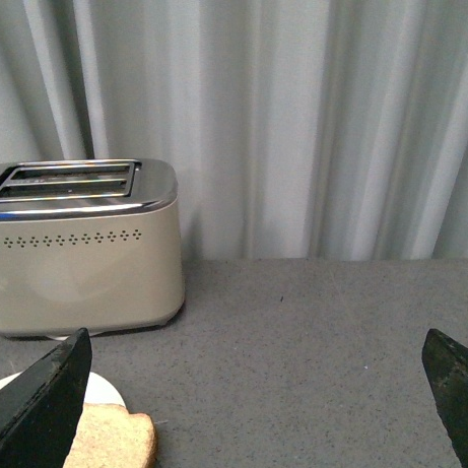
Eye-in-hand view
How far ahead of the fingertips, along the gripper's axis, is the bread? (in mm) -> 134
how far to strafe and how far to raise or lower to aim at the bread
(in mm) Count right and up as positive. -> (-97, -253)
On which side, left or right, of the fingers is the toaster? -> left
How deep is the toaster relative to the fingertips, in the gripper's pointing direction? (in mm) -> 299
